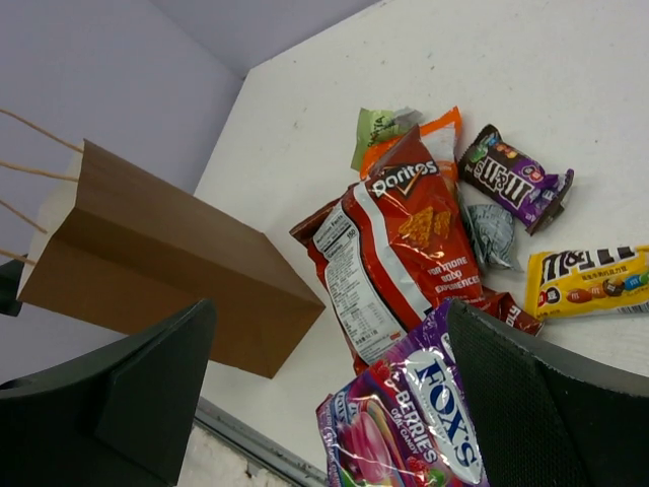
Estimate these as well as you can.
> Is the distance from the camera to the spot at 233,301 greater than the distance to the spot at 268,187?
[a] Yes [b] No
[b]
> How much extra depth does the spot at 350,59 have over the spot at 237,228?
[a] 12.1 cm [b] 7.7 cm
[a]
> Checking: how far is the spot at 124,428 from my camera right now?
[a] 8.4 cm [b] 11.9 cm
[a]
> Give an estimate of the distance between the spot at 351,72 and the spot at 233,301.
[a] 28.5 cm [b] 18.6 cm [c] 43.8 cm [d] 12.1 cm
[c]
